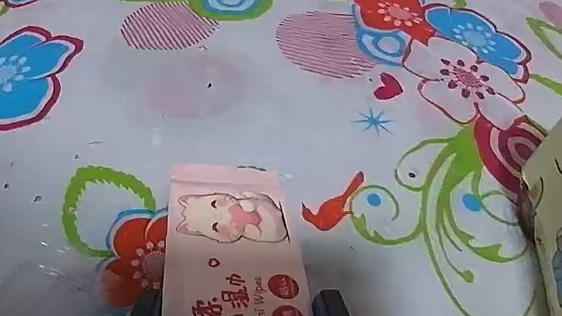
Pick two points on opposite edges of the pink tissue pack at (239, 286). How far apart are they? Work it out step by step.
Physical size ~ 3.9 cm
Opposite edges: (163, 285), (307, 287)
Apparent size = sqrt((307 - 163)**2 + (287 - 285)**2) = 144 px
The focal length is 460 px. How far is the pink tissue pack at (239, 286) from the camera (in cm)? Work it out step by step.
Distance from the camera = focal length * physical size / apparent size = 460 * 3.9 / 144 = 12.5 cm
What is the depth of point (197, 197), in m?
0.15
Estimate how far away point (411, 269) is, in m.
0.14
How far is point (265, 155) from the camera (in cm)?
17.7
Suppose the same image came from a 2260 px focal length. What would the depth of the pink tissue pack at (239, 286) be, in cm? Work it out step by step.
Distance from the camera = focal length * physical size / apparent size = 2260 * 3.9 / 144 = 61.2 cm
